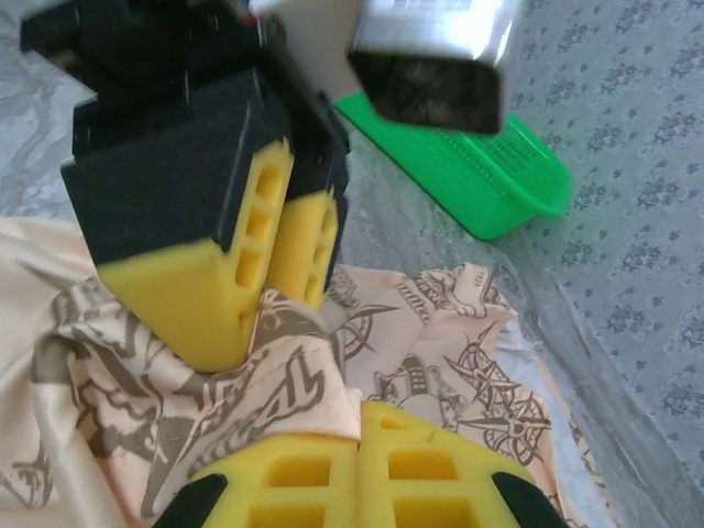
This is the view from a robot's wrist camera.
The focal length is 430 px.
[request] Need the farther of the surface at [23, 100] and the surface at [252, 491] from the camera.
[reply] The surface at [23, 100].
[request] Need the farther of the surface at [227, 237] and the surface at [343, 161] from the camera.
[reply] The surface at [343, 161].
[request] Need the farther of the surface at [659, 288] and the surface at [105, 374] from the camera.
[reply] The surface at [659, 288].
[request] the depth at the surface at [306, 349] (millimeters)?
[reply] 91 mm.
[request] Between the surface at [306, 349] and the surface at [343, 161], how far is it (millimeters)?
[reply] 93 mm.
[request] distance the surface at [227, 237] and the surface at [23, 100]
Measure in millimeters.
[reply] 320 mm.
